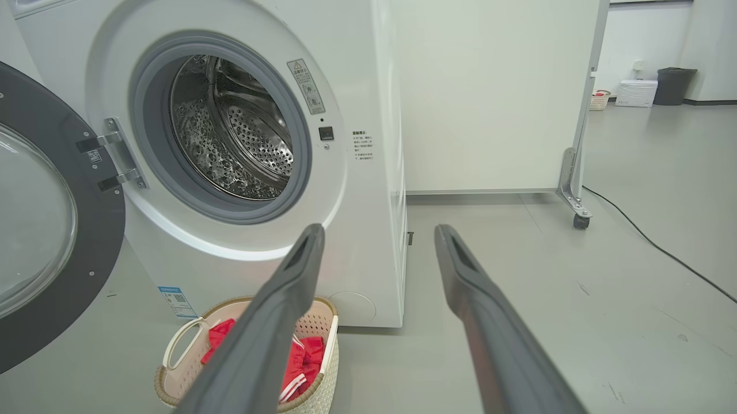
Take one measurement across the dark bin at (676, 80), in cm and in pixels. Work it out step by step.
True size ≈ 28.2 cm
Edge pixels: (673, 105), (678, 67)
Apparent size = √((678 − 673)² + (105 − 67)²) = 38 px
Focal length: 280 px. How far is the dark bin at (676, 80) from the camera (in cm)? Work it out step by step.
Depth = focal length × true size ÷ apparent size = 280 × 28.2 ÷ 38 = 207.8 cm
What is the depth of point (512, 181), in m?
1.020
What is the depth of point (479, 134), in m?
0.947
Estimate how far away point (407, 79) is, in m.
0.889
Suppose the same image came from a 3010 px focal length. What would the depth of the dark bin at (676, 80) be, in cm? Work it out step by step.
Depth = focal length × true size ÷ apparent size = 3010 × 28.2 ÷ 38 = 2233.7 cm
